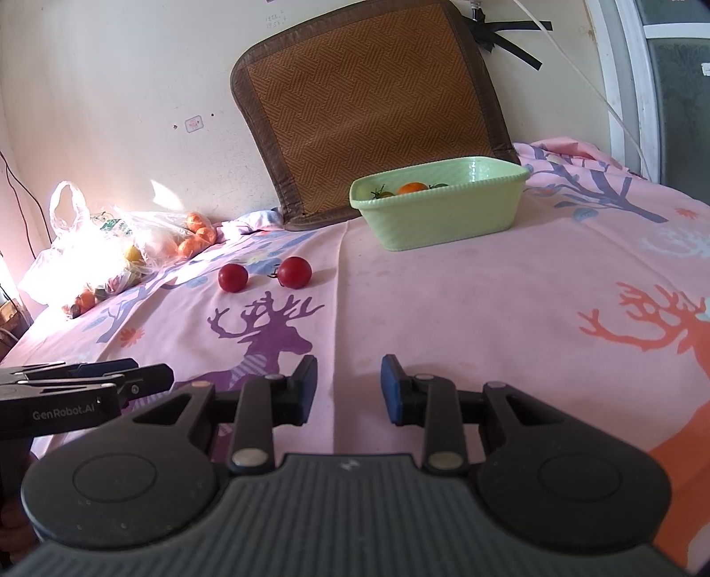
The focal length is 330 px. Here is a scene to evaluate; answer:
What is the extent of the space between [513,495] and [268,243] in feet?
1.37

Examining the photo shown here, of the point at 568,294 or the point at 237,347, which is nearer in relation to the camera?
the point at 568,294

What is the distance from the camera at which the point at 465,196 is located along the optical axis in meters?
0.25

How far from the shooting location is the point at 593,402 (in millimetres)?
110

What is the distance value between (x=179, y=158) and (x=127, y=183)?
13.8 cm

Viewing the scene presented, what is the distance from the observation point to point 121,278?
422mm

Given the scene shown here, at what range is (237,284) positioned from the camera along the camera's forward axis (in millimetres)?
297

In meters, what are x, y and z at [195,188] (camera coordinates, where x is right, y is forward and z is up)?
(-0.271, 0.524, 0.172)

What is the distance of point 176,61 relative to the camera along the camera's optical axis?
1.344 ft

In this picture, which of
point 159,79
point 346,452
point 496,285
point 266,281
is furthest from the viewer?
point 159,79

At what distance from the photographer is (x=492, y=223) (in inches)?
10.57

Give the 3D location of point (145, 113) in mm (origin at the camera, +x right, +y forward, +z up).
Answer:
(-365, 453, 309)

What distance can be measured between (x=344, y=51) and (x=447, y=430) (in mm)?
498

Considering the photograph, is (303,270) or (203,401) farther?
(303,270)

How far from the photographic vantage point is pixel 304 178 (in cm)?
50.1

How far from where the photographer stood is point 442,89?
1.347 feet

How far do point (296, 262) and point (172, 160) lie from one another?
0.41m

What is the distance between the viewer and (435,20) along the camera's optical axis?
358 millimetres

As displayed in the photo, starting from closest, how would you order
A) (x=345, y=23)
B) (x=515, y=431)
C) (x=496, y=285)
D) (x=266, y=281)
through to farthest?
(x=515, y=431) → (x=496, y=285) → (x=266, y=281) → (x=345, y=23)

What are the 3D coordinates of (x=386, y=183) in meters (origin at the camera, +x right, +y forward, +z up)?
(0.048, 0.399, 0.128)

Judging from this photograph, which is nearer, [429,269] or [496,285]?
[496,285]

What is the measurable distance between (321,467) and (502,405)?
4.8cm

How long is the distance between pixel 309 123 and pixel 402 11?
23.2 centimetres
